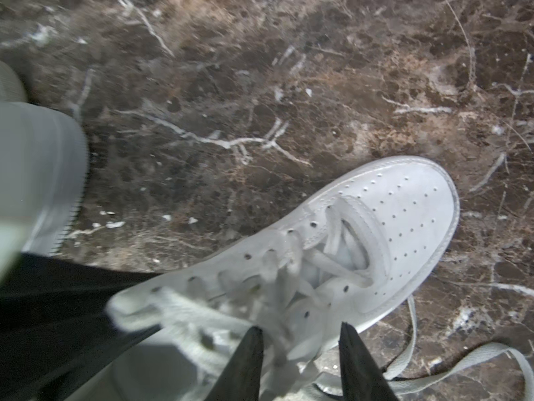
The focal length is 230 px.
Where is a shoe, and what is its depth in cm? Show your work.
Pixel: (339, 261)
Edge pixels: (183, 354), (459, 210)
Apparent span = √((459 − 183)² + (354 − 210)²) = 311 px
Real span ≈ 16.7 cm
Distance from the camera = focal length × real span ÷ apparent span = 230 × 16.7 ÷ 311 = 12.4 cm
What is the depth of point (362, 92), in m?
0.216
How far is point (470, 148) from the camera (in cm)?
19.5
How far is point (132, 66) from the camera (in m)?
0.259
